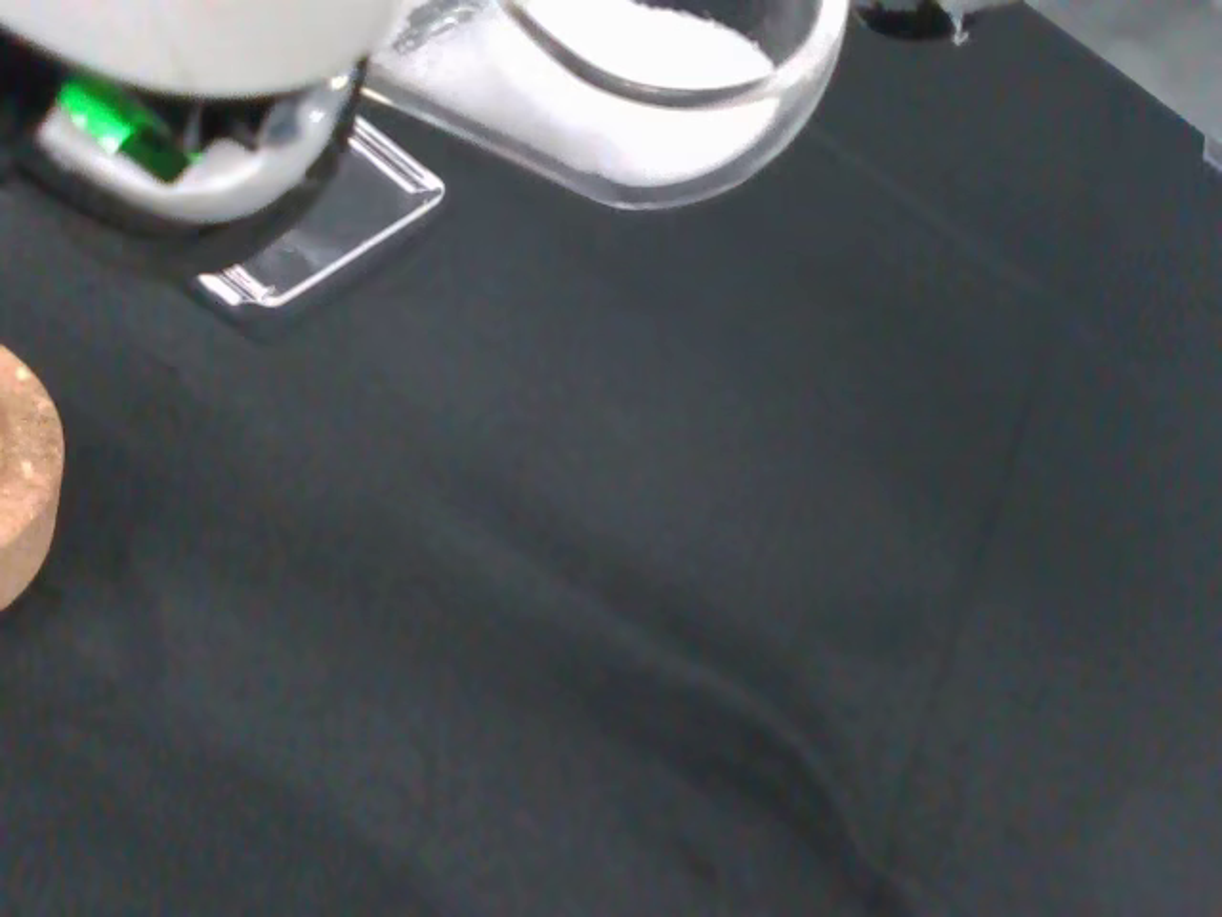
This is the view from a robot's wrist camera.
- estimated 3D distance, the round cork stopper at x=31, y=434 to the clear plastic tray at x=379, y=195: 168 millimeters
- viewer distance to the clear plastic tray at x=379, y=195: 397 millimeters
